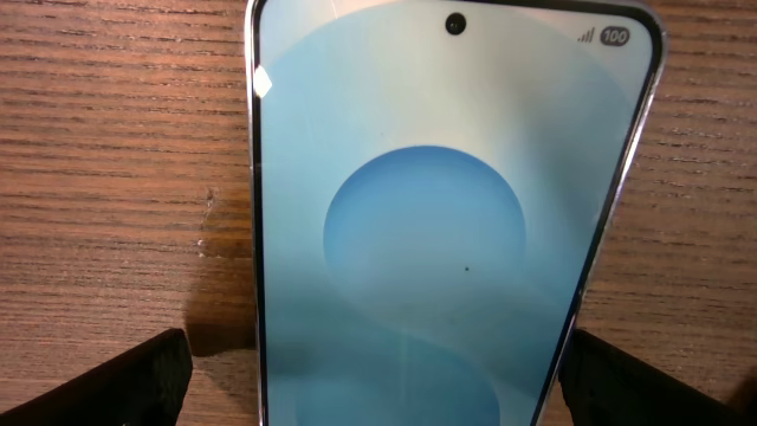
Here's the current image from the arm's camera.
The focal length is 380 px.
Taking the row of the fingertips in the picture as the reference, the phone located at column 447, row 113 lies above it.
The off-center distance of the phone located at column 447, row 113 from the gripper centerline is 0.013 m to the right.
